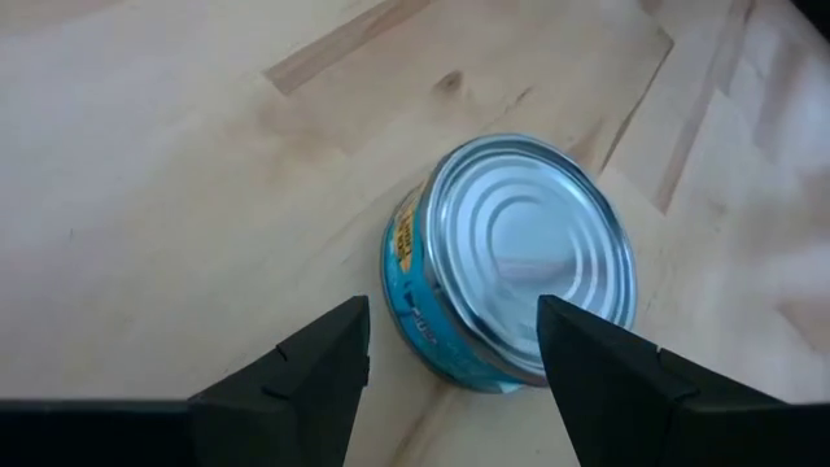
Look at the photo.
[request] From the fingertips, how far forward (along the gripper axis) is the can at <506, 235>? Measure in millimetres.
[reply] Approximately 25 millimetres.
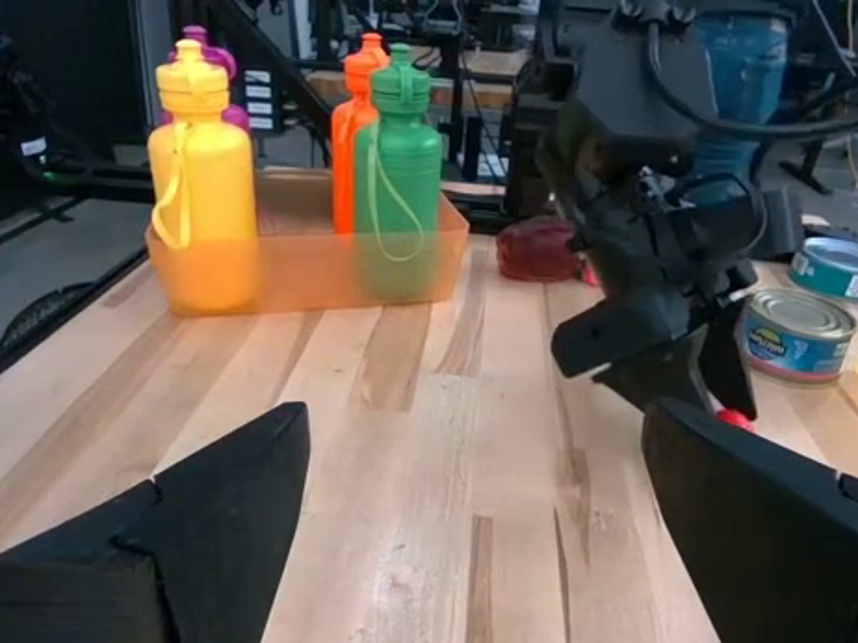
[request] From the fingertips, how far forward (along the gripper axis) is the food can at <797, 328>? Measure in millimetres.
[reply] Approximately 316 millimetres.
